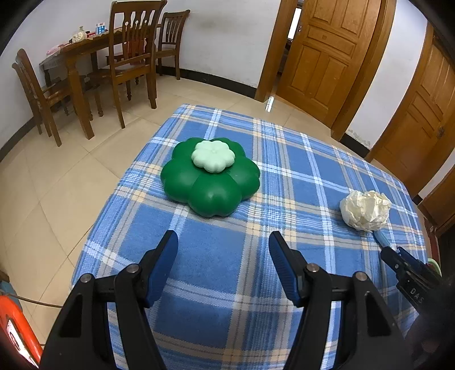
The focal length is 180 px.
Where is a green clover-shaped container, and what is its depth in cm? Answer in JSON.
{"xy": [210, 194], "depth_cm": 14.1}
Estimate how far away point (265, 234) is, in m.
0.15
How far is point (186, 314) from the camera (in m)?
0.10
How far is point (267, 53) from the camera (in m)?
1.22
